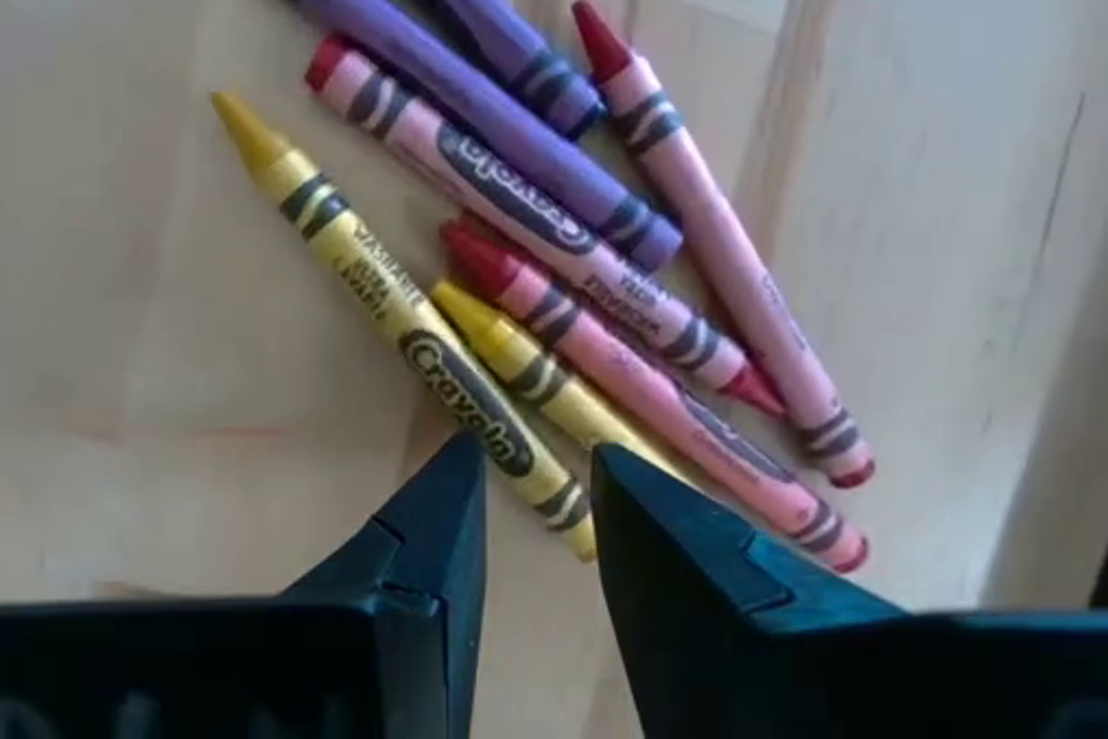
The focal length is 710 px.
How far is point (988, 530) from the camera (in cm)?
13.5
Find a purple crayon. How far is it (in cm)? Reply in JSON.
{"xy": [484, 20], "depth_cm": 10.4}
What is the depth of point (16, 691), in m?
0.036
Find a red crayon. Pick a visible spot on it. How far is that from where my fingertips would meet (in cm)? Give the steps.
Where the fingertips would meet: at (558, 467), depth ≈ 10.9 cm
Red crayon: at (647, 123), depth ≈ 11.1 cm
Ahead = object depth - fingertip depth = 11.1 - 10.9 = 0.2 cm
Right of the fingertips ≈ 1.4 cm
Down from the fingertips ≈ -5.4 cm
Distance = √(ahead² + right² + down²) = √(0.2² + 1.4² + (-5.4)²) = 5.6 cm
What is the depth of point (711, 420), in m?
0.118
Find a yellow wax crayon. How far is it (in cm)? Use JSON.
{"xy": [532, 377], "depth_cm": 11.2}
